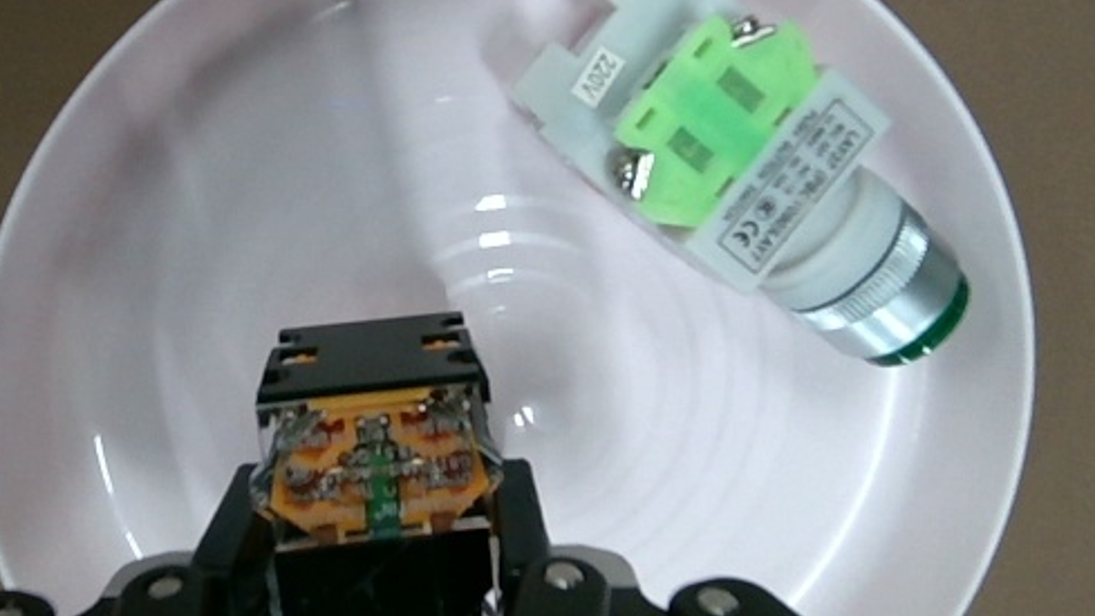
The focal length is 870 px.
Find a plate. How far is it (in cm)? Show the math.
Position in the image: (296, 148)
Edges: (8, 215), (1031, 305)
Size in pixels = sqrt((1031 - 8)**2 + (305 - 215)**2) = 1027 px
True size ~ 17.3 cm
Distance from the camera = focal length * true size / size in pixels = 870 * 17.3 / 1027 = 14.7 cm
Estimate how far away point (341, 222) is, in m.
0.16
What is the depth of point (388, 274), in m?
0.16
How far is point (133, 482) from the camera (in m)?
0.16
